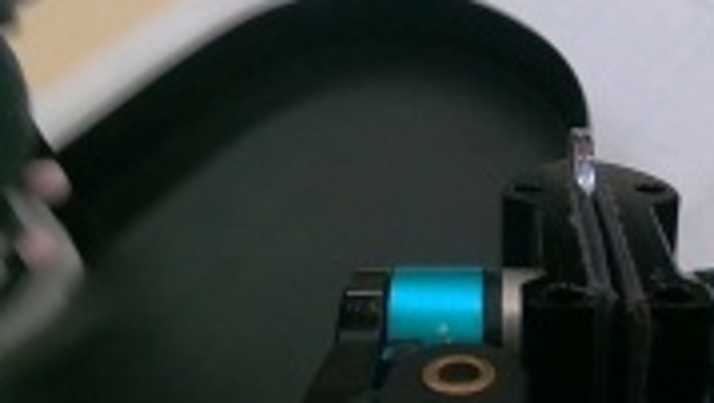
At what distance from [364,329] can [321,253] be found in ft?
0.691

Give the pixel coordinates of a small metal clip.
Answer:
(584, 149)

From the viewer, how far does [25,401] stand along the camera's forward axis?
0.922ft

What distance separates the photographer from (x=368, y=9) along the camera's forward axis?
1.123ft

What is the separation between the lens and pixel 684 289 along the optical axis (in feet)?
0.261

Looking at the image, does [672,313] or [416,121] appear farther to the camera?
[416,121]

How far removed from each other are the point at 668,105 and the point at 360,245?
0.127 metres

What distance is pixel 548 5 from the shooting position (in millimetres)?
361

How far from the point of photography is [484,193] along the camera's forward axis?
0.300 metres

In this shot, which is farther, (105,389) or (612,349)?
(105,389)

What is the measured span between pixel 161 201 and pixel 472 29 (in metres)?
0.130

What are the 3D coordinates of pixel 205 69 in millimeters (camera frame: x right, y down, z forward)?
(-54, -49, 334)

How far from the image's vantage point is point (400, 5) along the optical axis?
338 mm

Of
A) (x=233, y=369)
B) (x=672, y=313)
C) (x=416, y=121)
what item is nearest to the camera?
(x=672, y=313)

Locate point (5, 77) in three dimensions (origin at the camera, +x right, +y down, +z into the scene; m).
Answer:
(-0.077, -0.028, 0.209)

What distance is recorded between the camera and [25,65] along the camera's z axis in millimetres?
403

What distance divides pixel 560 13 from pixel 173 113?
0.525 feet

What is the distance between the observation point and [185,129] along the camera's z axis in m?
0.340
